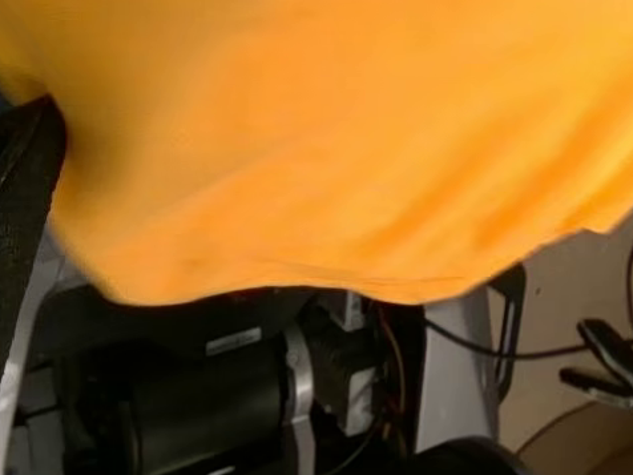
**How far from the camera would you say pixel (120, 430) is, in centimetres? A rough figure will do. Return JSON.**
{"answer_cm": 62}

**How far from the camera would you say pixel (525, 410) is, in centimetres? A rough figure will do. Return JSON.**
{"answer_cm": 117}

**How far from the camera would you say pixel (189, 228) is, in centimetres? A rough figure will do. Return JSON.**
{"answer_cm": 16}

